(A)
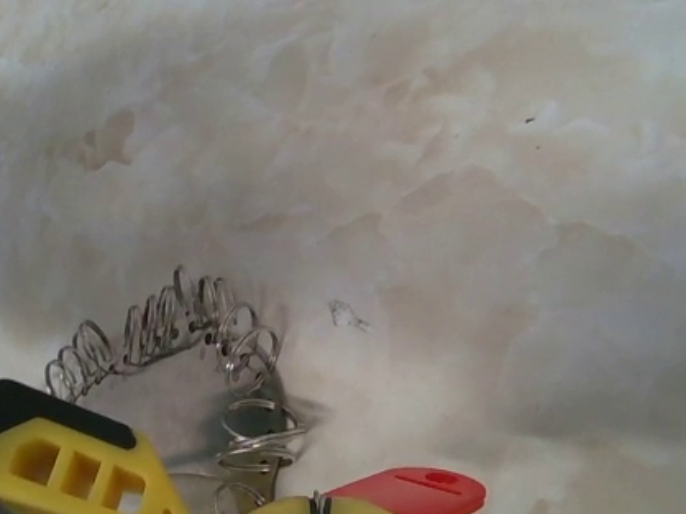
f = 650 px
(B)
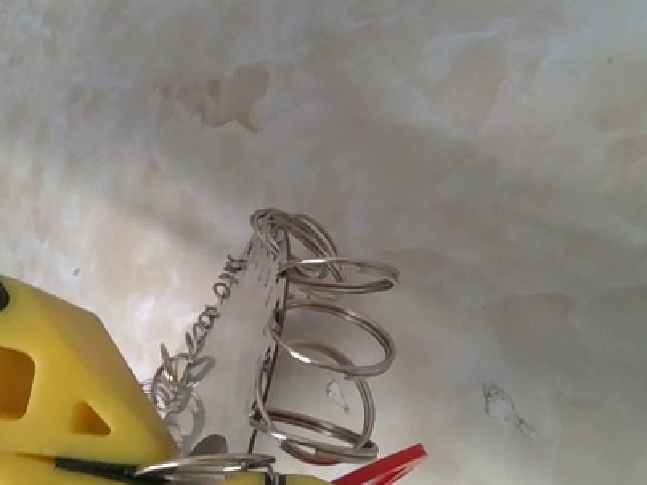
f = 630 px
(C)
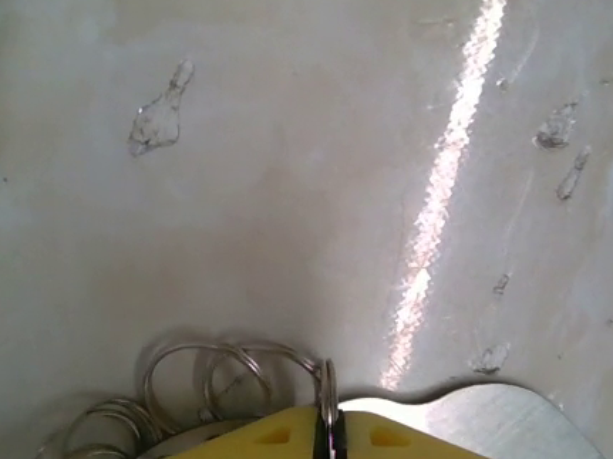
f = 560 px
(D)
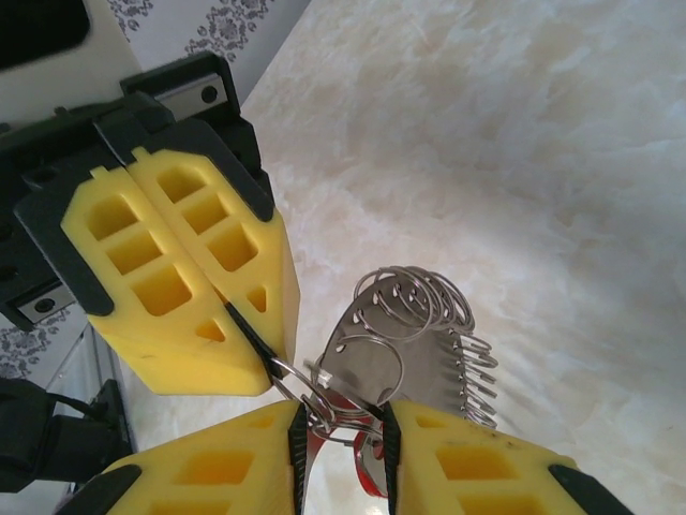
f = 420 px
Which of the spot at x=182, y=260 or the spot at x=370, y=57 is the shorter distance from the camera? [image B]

the spot at x=370, y=57

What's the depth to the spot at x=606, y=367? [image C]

11.8 cm

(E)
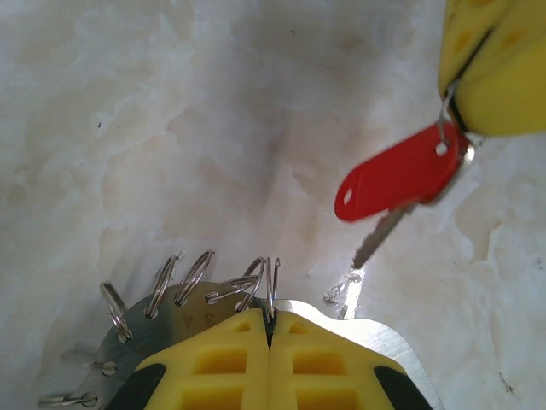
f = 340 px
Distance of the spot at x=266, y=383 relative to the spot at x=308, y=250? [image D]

29.2 cm

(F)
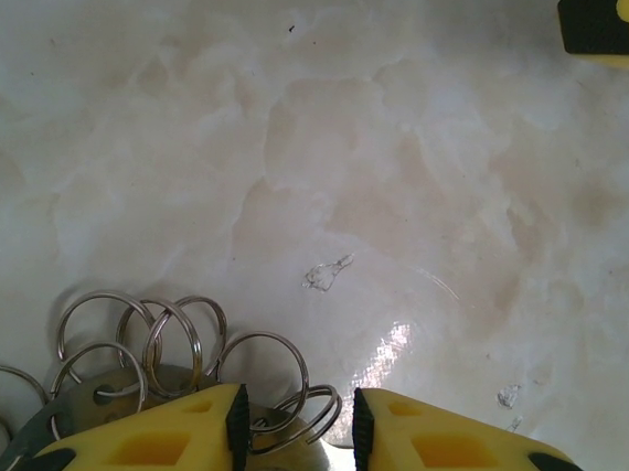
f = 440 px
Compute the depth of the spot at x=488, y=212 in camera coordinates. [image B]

17.1 cm

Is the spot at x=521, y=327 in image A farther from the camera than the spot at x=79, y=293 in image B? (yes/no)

no

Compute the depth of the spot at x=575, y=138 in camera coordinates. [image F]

17.3 cm

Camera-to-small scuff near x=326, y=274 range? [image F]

11.8 cm

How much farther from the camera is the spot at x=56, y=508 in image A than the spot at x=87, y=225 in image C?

5.9 cm

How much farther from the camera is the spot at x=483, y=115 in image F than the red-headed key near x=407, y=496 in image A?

3.6 cm

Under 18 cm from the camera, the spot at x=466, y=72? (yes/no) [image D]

no

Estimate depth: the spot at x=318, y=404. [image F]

11.0 cm

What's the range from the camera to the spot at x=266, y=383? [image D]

9.9 cm

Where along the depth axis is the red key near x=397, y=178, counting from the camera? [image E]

9.5 cm

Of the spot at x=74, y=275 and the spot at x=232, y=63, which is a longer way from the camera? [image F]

the spot at x=232, y=63

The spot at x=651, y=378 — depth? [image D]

18.2 cm

